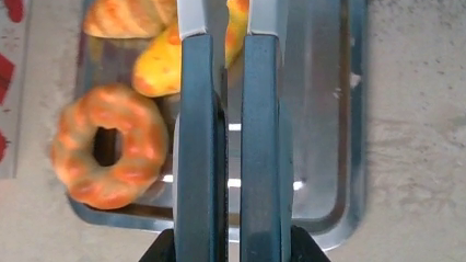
- If someone accidentally deleted half the image and the croissant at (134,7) survived, which half went, right or left? Return JSON.
- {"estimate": "right"}
- If this photo were rotated 180 degrees, would the croissant end up right of centre? Return JSON.
- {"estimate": "yes"}
- After a top-bottom mirror of this image, would the donut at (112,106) sit in the right or left half? Return JSON.
- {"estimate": "left"}
